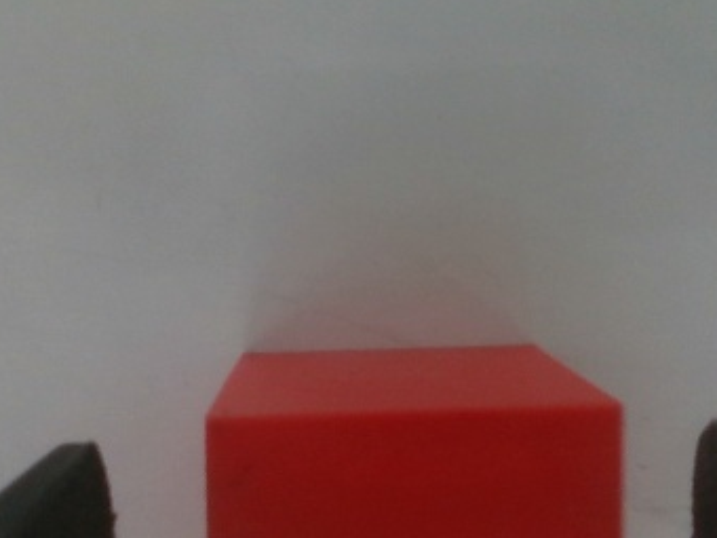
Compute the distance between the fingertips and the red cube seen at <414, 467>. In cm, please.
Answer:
0.6 centimetres.
